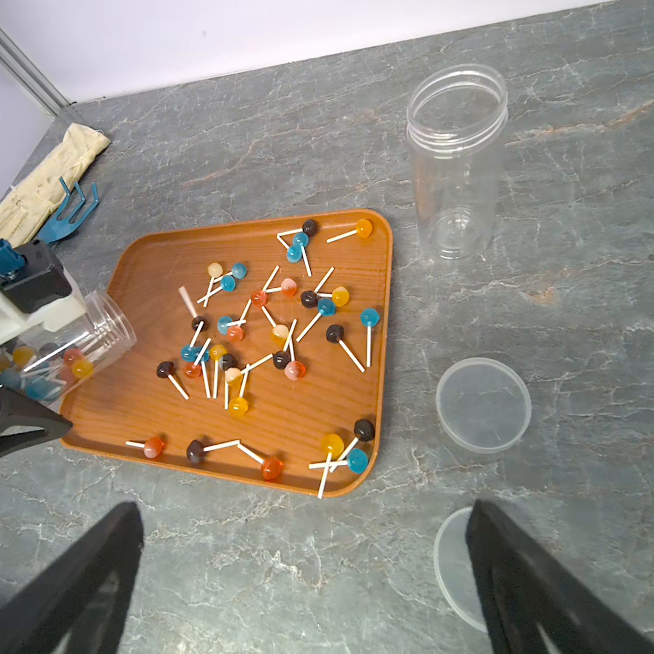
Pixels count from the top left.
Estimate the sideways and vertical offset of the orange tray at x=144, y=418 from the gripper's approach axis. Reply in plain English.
It's 14.1 centimetres left and 13.1 centimetres down in the gripper's frame.
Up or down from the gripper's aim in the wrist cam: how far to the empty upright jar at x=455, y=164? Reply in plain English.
Around 6.7 centimetres up, I think.
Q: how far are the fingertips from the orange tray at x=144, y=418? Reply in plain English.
Looks like 27.1 centimetres.
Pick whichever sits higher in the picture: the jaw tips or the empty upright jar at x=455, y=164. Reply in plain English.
In the picture, the empty upright jar at x=455, y=164 appears higher than the jaw tips.
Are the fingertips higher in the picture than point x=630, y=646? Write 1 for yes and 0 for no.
1.
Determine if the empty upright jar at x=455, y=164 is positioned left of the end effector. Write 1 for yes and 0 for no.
0
